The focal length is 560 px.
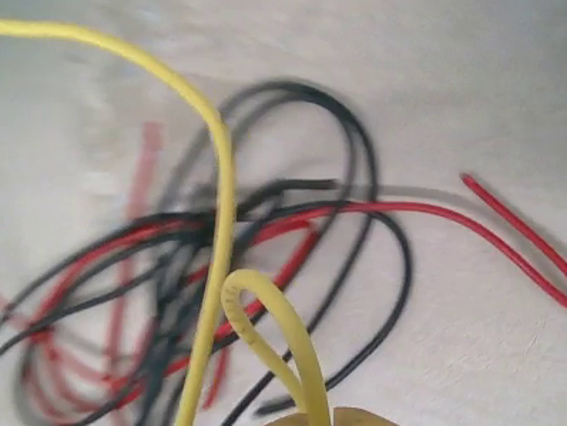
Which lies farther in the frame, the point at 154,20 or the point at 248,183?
the point at 154,20

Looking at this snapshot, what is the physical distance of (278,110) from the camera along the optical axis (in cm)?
22.9

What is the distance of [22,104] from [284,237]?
6.01 inches

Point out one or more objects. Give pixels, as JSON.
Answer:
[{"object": "yellow cable", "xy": [227, 185]}]

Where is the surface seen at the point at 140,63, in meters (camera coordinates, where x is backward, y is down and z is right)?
(-0.254, -0.065, -0.062)

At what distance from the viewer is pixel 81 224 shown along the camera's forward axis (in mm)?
265

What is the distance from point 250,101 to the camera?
234mm

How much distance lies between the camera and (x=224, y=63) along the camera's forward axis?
0.786ft

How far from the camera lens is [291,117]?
0.742ft

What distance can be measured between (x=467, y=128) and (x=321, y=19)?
73 mm

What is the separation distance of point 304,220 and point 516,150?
8.2cm

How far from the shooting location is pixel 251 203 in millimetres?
228

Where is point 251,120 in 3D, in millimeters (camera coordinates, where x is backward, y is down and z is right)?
(-233, -38, -13)

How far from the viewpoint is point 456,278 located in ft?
0.648

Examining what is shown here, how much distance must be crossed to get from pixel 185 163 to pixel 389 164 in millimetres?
88

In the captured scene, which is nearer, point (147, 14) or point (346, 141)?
point (346, 141)

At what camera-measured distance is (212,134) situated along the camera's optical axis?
234 millimetres

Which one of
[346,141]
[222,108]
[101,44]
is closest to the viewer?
[346,141]
